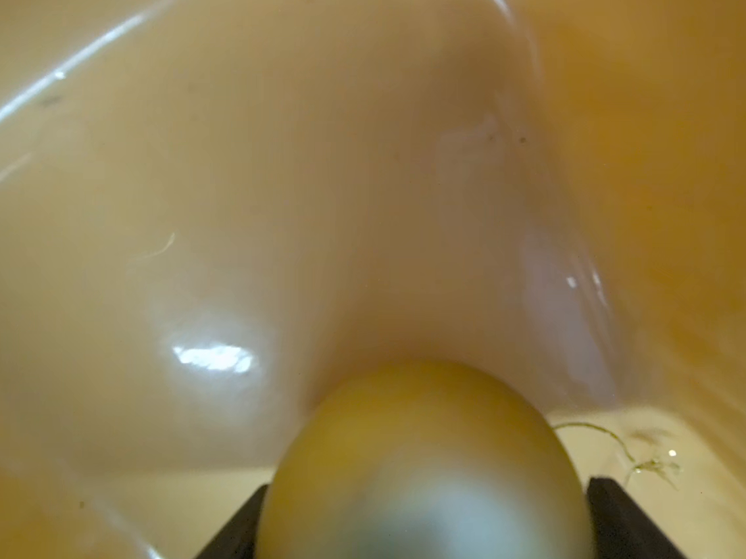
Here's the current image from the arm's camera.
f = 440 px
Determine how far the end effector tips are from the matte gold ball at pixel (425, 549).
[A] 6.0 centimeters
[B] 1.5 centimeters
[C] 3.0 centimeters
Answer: C
